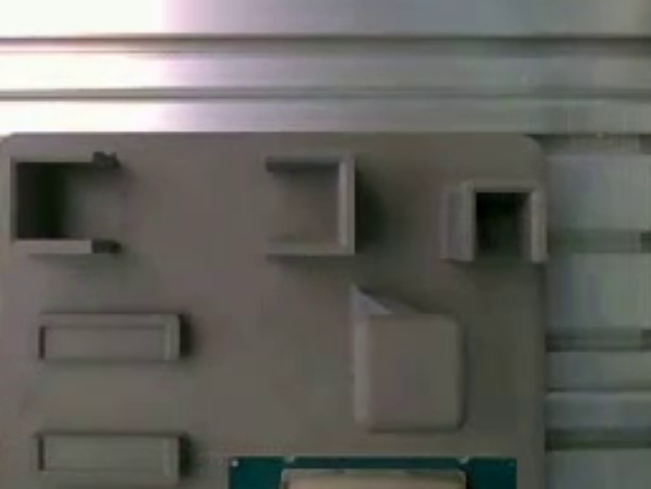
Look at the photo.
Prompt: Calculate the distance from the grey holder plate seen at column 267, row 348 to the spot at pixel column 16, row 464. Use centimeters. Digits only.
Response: 10.9

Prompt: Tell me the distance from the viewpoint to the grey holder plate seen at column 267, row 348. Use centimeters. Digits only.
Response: 39.9

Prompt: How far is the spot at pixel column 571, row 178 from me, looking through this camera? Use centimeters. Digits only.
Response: 40.8

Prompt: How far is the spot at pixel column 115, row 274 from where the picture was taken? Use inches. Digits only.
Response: 15.7

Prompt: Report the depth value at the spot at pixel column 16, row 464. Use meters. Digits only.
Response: 0.396

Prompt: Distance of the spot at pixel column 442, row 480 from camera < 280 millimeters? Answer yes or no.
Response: yes

